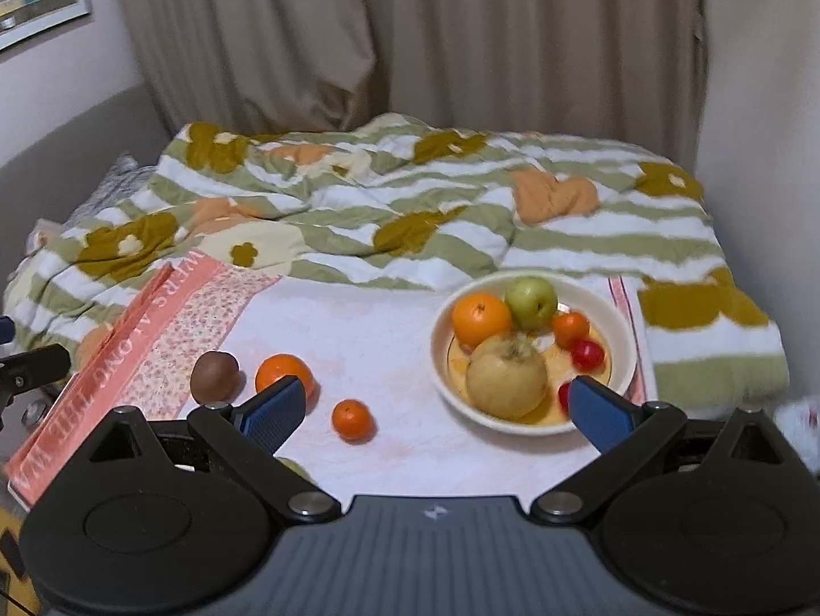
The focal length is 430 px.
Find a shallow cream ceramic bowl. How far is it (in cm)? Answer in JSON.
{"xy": [622, 321], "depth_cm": 39.4}
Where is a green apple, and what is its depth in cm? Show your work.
Pixel: (531, 295)
Edge pixels: (507, 305), (557, 305)
Size in the image = 557 - 507 = 50 px
Real size: about 5.1 cm
Distance from the camera = focal length * real size / size in the image = 430 * 5.1 / 50 = 43.9 cm
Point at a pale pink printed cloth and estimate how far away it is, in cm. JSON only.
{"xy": [370, 339], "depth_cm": 45.3}
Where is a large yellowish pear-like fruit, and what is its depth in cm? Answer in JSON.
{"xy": [506, 376], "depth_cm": 32.8}
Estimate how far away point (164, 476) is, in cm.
5.5
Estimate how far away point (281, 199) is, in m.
1.078
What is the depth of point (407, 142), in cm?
127.1
